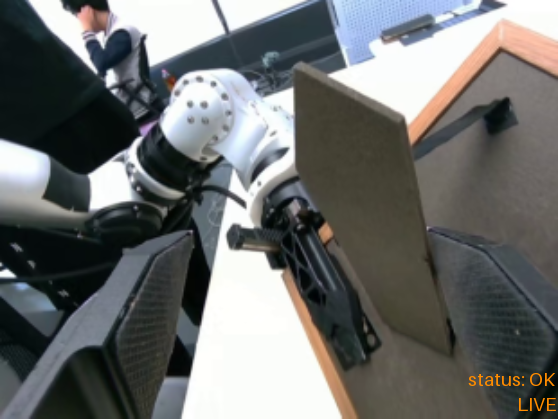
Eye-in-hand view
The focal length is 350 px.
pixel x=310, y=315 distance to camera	18.5 cm
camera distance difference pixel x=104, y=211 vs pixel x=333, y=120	18.9 cm
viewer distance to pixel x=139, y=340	6.5 cm
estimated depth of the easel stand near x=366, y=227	12.6 cm
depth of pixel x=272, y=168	21.7 cm
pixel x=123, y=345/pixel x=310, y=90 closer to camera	pixel x=123, y=345
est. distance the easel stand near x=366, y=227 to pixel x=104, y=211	24.8 cm
